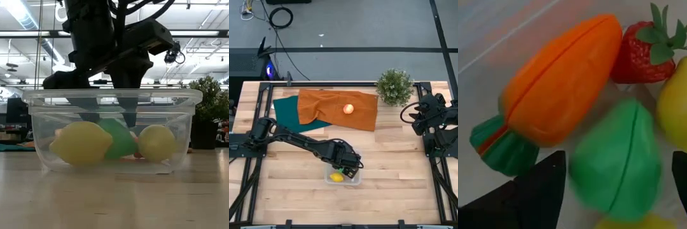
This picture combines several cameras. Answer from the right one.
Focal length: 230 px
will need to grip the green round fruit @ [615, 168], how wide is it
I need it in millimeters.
about 46mm
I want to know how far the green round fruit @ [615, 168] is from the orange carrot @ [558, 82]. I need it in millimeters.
about 45mm
